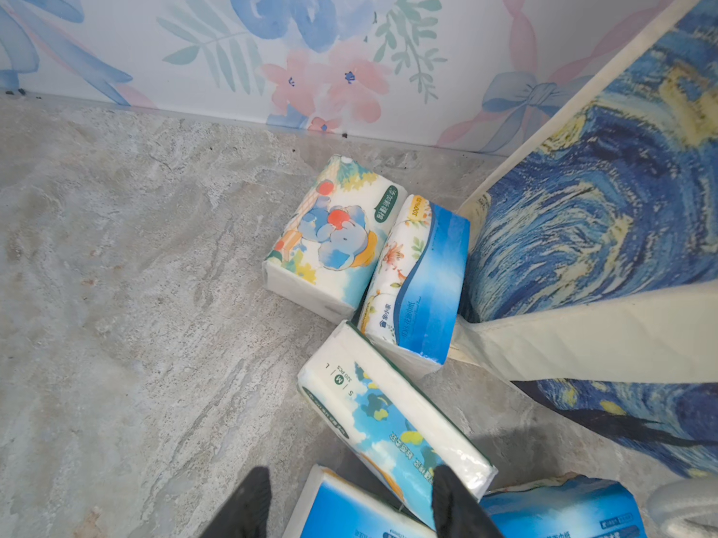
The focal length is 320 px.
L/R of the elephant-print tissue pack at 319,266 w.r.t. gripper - left
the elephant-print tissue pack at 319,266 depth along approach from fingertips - 200 millimetres
